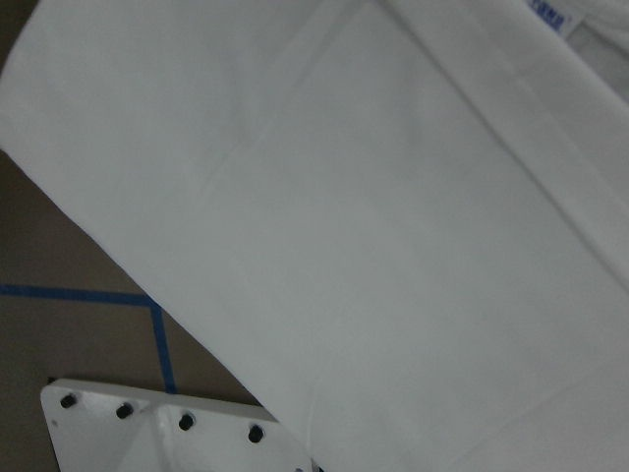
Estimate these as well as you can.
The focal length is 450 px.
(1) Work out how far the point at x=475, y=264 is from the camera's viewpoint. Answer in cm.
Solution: 25.6 centimeters.
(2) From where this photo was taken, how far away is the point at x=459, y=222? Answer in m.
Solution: 0.253 meters.
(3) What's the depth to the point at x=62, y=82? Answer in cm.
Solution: 30.3 centimeters.
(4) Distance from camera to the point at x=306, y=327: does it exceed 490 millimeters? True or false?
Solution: False.
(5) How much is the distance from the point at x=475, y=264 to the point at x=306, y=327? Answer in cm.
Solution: 11.5 centimeters.
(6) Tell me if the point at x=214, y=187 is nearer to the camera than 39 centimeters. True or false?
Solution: True.
